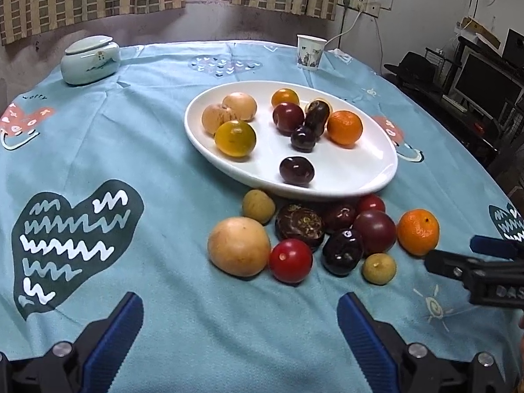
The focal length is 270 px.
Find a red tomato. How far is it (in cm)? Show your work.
Position in the image: (290, 261)
Edges: (276, 279), (304, 243)
Apparent size = sqrt((304 - 276)^2 + (279 - 243)^2) = 46 px
True size ≈ 3.2 cm
Depth = focal length * true size / apparent size = 270 * 3.2 / 46 = 18.8 cm
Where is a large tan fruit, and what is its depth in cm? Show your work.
Position in the image: (239, 246)
Edges: (207, 240), (270, 252)
Apparent size = sqrt((270 - 207)^2 + (252 - 240)^2) = 64 px
True size ≈ 4.4 cm
Depth = focal length * true size / apparent size = 270 * 4.4 / 64 = 18.6 cm
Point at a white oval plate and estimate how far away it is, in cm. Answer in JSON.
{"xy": [349, 160], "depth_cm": 30.1}
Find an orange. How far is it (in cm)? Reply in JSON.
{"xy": [418, 231], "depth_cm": 20.5}
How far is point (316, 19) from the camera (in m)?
0.98
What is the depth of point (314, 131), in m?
0.30
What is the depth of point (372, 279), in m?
0.19
